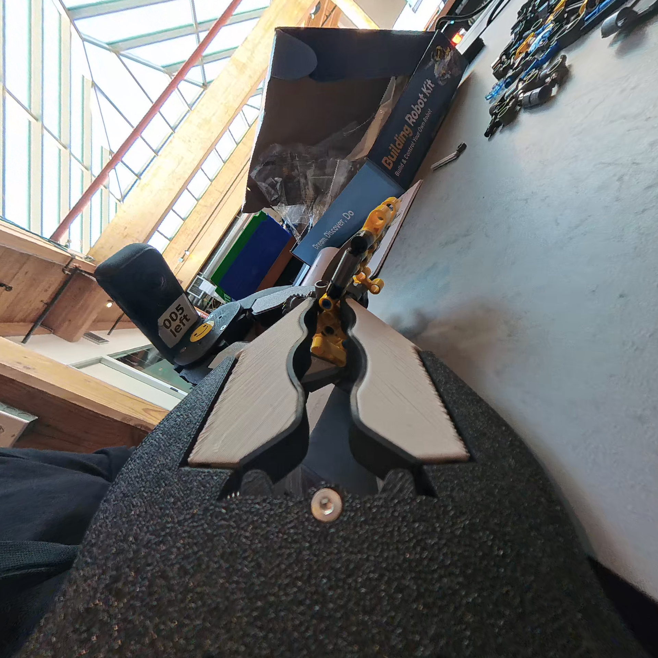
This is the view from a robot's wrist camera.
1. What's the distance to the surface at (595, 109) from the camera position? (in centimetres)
12.1 cm
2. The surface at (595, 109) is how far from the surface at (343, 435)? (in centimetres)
19.2 cm
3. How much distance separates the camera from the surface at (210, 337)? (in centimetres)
22.8 cm
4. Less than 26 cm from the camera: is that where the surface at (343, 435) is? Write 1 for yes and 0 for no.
1
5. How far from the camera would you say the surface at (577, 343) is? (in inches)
3.0 in
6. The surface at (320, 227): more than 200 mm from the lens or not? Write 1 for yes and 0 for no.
1
